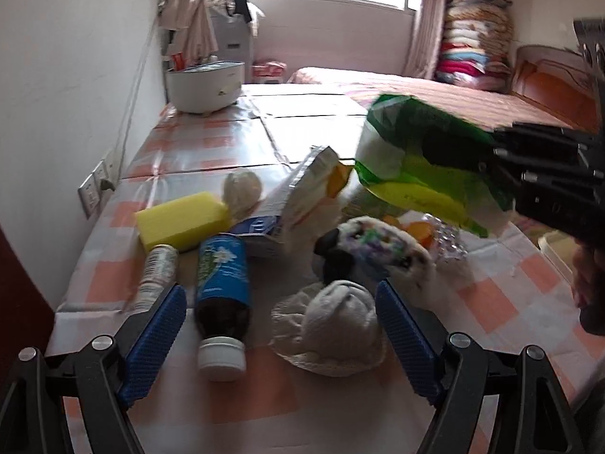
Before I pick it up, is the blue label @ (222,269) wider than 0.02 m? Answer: yes
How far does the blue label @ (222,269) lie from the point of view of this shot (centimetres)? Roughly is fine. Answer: 20 cm from the camera.
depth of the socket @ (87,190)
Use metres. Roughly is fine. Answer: Its depth is about 0.63 m.
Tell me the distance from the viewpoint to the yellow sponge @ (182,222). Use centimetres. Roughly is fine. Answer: Approximately 27 cm.
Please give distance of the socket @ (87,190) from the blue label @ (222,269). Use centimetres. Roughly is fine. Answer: Just about 63 cm.
